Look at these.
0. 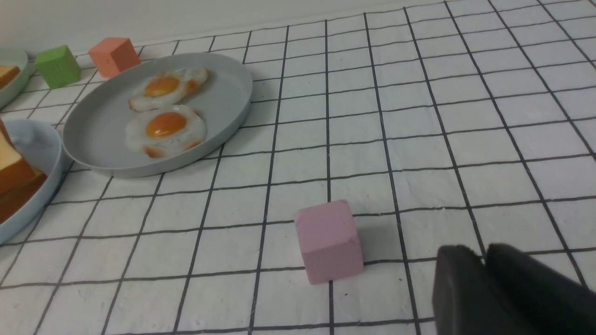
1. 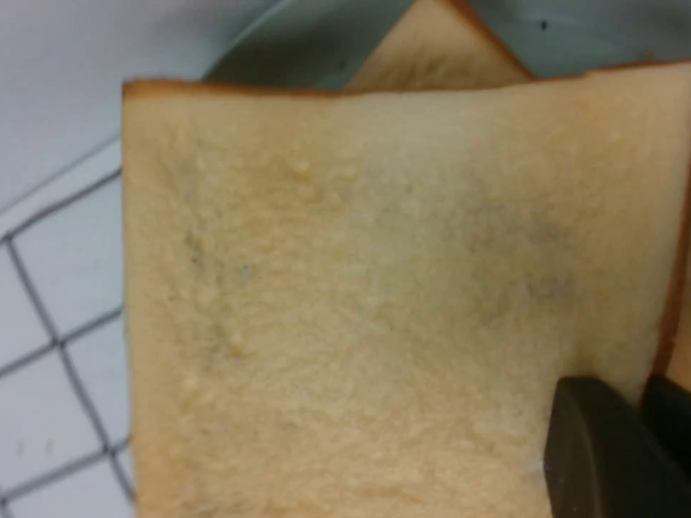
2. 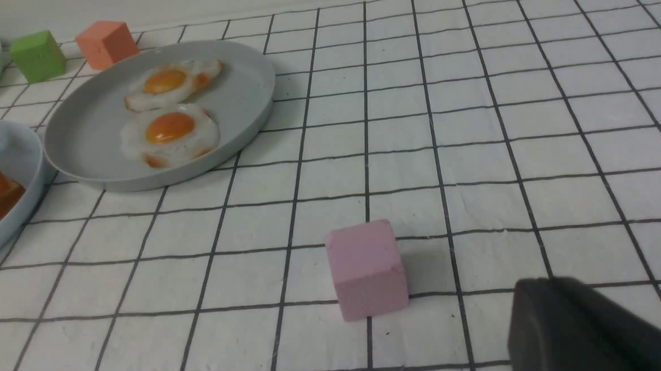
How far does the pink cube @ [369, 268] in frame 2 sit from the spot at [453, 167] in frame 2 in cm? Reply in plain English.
Just about 12 centimetres.

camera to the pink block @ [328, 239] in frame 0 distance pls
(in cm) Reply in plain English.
The depth is 24 centimetres.

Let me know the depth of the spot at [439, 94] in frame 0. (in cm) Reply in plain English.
About 39 centimetres from the camera.

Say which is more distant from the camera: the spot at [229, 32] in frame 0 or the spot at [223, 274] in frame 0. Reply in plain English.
Farther: the spot at [229, 32] in frame 0

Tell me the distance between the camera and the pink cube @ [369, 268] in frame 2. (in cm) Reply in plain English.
The camera is 24 centimetres from the pink cube @ [369, 268] in frame 2.

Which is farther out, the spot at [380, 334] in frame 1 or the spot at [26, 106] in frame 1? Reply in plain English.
The spot at [26, 106] in frame 1 is more distant.

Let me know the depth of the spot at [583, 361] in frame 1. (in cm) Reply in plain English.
I'd say 11 centimetres.

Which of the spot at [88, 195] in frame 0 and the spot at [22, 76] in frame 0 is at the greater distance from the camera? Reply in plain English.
The spot at [22, 76] in frame 0 is further away.

